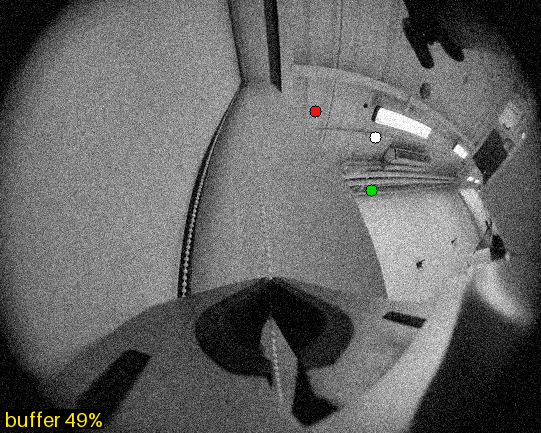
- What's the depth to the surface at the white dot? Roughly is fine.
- 1.4 meters
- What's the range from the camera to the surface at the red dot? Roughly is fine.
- 1.2 meters
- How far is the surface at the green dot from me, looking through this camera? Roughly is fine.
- 2.1 meters
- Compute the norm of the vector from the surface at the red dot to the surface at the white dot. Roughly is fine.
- 1.1 meters
